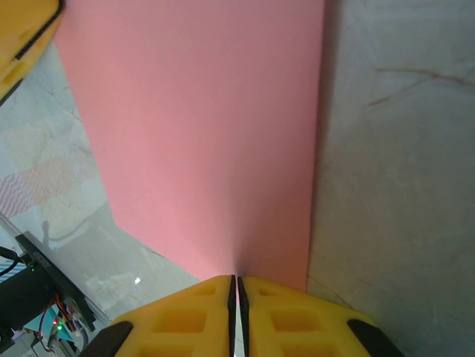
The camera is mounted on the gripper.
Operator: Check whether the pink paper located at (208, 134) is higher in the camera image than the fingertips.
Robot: Yes.
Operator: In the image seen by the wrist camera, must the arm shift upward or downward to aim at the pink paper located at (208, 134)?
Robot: Up.
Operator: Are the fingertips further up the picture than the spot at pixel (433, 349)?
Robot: Yes.
